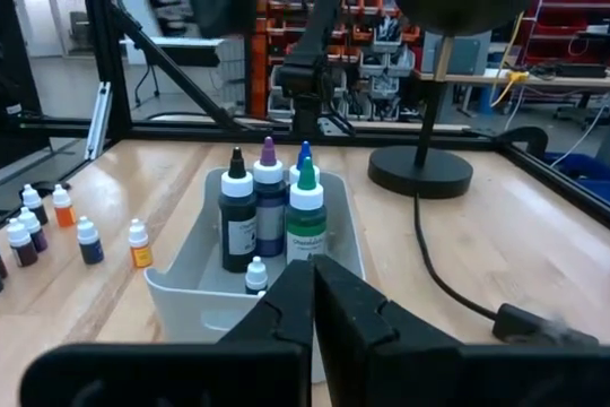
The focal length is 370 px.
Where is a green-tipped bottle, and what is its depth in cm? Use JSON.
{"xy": [305, 221], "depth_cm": 29.7}
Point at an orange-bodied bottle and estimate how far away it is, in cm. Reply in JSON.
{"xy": [62, 201], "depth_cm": 41.8}
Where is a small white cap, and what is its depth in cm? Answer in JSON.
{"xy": [255, 277], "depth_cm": 29.4}
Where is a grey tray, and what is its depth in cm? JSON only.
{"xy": [202, 303], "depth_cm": 21.4}
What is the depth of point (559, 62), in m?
2.20
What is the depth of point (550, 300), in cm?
33.2
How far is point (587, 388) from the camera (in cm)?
3.6
